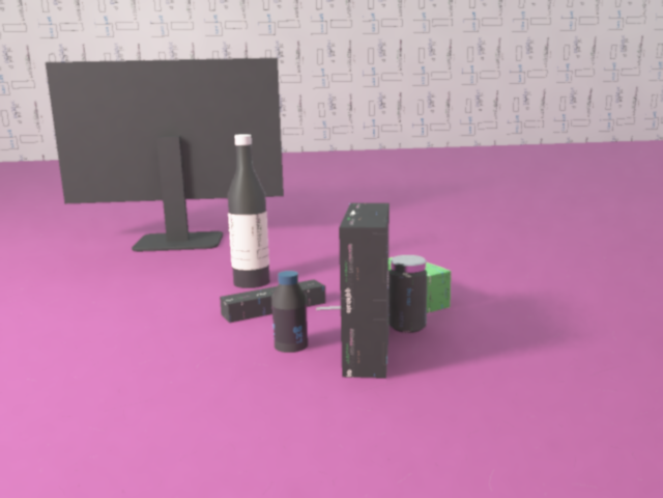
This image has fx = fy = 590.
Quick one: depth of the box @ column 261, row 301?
1.03 metres.
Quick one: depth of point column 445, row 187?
2.39 metres.
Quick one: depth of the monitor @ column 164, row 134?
1.51 metres.
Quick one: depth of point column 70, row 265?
1.39 metres.
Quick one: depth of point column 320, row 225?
1.75 metres.
